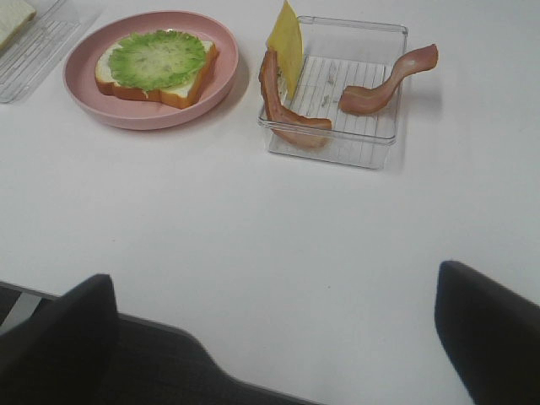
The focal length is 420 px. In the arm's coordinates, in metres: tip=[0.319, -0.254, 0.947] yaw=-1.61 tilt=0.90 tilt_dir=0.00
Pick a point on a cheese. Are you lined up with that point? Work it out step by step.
Cheese: pixel (285, 37)
Going straight down, the gripper lands at: (278, 382)
Gap right in the picture ≈ 0.013 m
Gap up in the picture ≈ 0.333 m
Picture right, in the arm's axes = (cos(yaw), sin(yaw)) = (cos(-1.61), sin(-1.61)) = (-0.039, -0.999)
Picture up, in the arm's axes = (-sin(yaw), cos(yaw)) = (0.999, -0.039)
Move = gap right · picture right + gap up · picture up = 0.013 · (-0.039, -0.999) + 0.333 · (0.999, -0.039) = (0.332, -0.026) m
Goal = tip + move = (0.319, -0.254) + (0.332, -0.026) = (0.651, -0.280) m
Length of the move = √(0.332² + (-0.026)²) = 0.333 m
Lined up (within 0.02 m)? 0.333 ≥ 0.02, so no
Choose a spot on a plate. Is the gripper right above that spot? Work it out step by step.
Plate: pixel (113, 111)
Going straight down, the gripper lands at: (278, 382)
Gap right in the picture ≈ -0.181 m
Gap up in the picture ≈ 0.282 m
Picture right, in the arm's axes = (cos(yaw), sin(yaw)) = (cos(-1.61), sin(-1.61)) = (-0.039, -0.999)
Picture up, in the arm's axes = (-sin(yaw), cos(yaw)) = (0.999, -0.039)
Move = gap right · picture right + gap up · picture up = -0.181 · (-0.039, -0.999) + 0.282 · (0.999, -0.039) = (0.289, 0.170) m
Goal = tip + move = (0.319, -0.254) + (0.289, 0.170) = (0.608, -0.084) m
Length of the move = √(0.289² + 0.170²) = 0.335 m
Lined up (within 0.02 m)? 0.335 ≥ 0.02, so no
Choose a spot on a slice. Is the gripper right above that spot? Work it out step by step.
Slice: pixel (162, 67)
Going straight down, the gripper lands at: (278, 382)
Gap right in the picture ≈ -0.126 m
Gap up in the picture ≈ 0.326 m
Picture right, in the arm's axes = (cos(yaw), sin(yaw)) = (cos(-1.61), sin(-1.61)) = (-0.039, -0.999)
Picture up, in the arm's axes = (-sin(yaw), cos(yaw)) = (0.999, -0.039)
Move = gap right · picture right + gap up · picture up = -0.126 · (-0.039, -0.999) + 0.326 · (0.999, -0.039) = (0.331, 0.113) m
Goal = tip + move = (0.319, -0.254) + (0.331, 0.113) = (0.650, -0.141) m
Length of the move = √(0.331² + 0.113²) = 0.350 m
Lined up (within 0.02 m)? 0.350 ≥ 0.02, so no
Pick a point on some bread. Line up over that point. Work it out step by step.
Bread: pixel (180, 96)
Going straight down, the gripper lands at: (278, 382)
Gap right in the picture ≈ -0.102 m
Gap up in the picture ≈ 0.286 m
Picture right, in the arm's axes = (cos(yaw), sin(yaw)) = (cos(-1.61), sin(-1.61)) = (-0.039, -0.999)
Picture up, in the arm's axes = (-sin(yaw), cos(yaw)) = (0.999, -0.039)
Move = gap right · picture right + gap up · picture up = -0.102 · (-0.039, -0.999) + 0.286 · (0.999, -0.039) = (0.290, 0.091) m
Goal = tip + move = (0.319, -0.254) + (0.290, 0.091) = (0.609, -0.163) m
Length of the move = √(0.290² + 0.091²) = 0.304 m
Lined up to begin with (within 0.02 m)? 0.304 ≥ 0.02, so no
